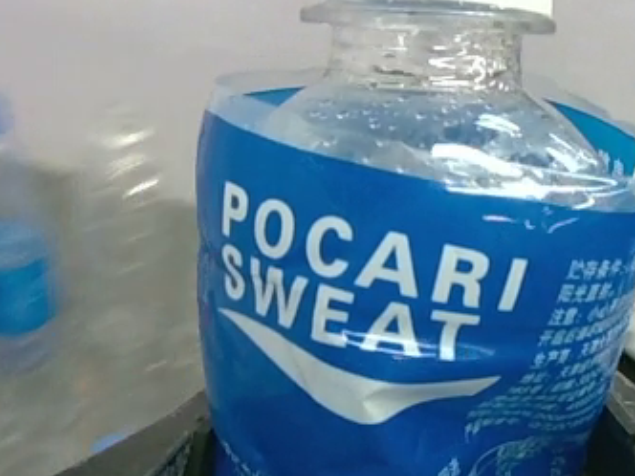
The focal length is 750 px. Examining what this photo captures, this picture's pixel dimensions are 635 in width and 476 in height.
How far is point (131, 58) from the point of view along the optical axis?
806mm

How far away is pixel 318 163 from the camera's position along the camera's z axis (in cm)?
7.5

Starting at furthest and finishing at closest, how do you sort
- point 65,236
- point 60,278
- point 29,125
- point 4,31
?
1. point 29,125
2. point 4,31
3. point 65,236
4. point 60,278

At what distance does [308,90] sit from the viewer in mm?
86

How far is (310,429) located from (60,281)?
0.663 meters

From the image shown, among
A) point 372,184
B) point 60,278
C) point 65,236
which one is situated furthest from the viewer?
point 65,236

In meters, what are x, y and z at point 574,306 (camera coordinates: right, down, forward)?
(0.027, 0.007, 0.077)

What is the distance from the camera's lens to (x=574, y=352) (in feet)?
0.265

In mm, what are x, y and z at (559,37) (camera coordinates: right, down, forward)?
(231, -192, 699)

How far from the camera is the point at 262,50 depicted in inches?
30.27

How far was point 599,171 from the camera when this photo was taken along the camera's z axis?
0.081 meters

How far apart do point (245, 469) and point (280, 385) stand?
16 millimetres

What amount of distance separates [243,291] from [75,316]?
0.625 meters

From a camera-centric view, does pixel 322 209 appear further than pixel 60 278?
No

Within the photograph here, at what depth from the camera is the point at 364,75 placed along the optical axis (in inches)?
3.36

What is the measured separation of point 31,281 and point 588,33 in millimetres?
525

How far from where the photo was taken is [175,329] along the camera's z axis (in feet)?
2.210

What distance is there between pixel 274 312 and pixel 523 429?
32 millimetres

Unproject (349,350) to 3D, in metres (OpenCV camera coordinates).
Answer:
(0.003, 0.012, 0.076)

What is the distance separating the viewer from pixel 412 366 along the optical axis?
0.076 meters

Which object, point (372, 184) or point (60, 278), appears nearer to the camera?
point (372, 184)

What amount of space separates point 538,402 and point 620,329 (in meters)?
0.015

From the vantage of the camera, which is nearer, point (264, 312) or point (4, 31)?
point (264, 312)
